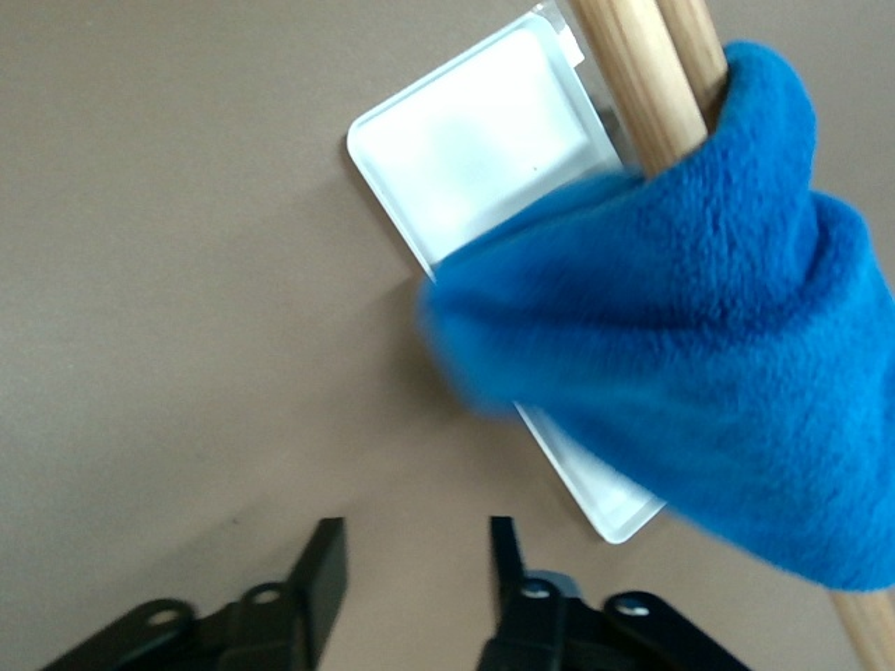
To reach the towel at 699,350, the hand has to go right.
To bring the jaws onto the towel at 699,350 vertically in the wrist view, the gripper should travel 64 mm up.
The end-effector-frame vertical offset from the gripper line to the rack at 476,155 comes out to 136 mm up.
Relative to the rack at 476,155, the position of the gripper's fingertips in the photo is lower.
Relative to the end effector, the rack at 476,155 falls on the right.
